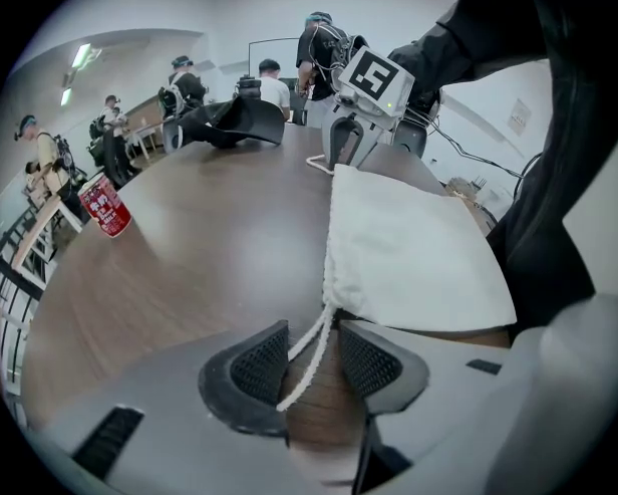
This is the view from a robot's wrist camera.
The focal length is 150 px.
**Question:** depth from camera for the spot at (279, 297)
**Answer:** 12 centimetres.

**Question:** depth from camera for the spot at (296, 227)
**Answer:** 17 centimetres.

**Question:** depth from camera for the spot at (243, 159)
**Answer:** 28 centimetres.

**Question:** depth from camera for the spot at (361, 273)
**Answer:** 13 centimetres.

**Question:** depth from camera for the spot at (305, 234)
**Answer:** 16 centimetres.

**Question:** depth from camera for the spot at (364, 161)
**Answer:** 33 centimetres.

